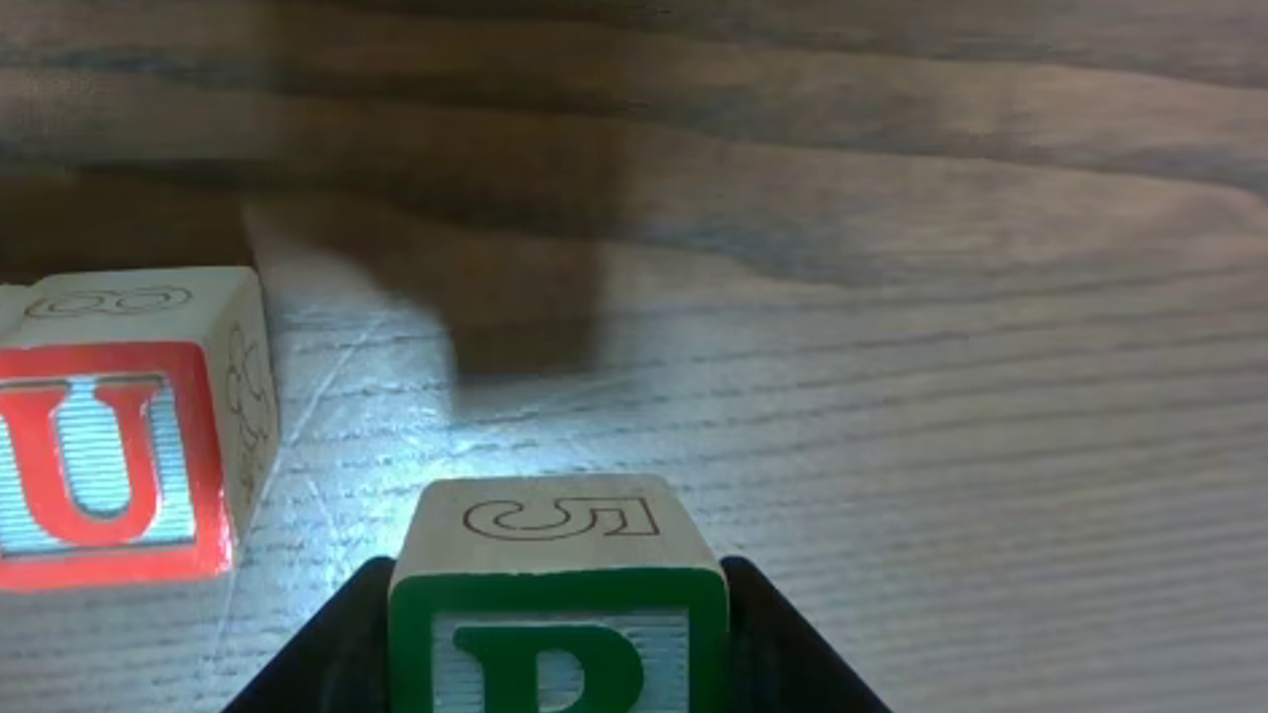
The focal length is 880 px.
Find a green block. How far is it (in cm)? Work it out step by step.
Location: (558, 604)
Opposite edges: (391, 629), (725, 629)
Apparent span = 725 − 391 = 334 px
Physical span ≈ 2.9 cm
Distance from the camera = focal length × physical span ÷ apparent span = 880 × 2.9 ÷ 334 = 7.6 cm
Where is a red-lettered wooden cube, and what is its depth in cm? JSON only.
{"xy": [103, 418], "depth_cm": 9.6}
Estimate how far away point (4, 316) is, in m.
0.104
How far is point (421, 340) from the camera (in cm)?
12.9
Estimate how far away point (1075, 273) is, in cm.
13.8
